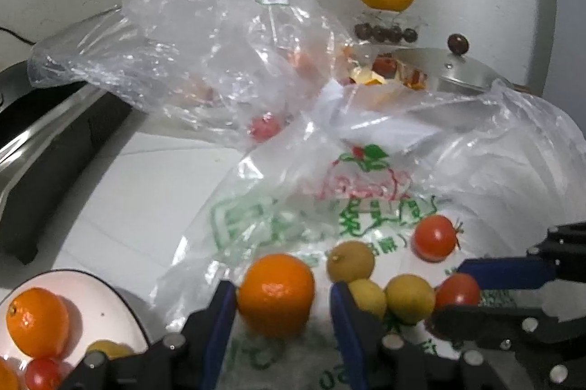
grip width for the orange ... 3.3 centimeters
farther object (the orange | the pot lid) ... the pot lid
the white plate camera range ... 12.2 centimeters
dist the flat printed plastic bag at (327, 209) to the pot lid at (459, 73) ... 23.6 centimeters
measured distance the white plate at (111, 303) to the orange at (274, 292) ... 8.9 centimeters
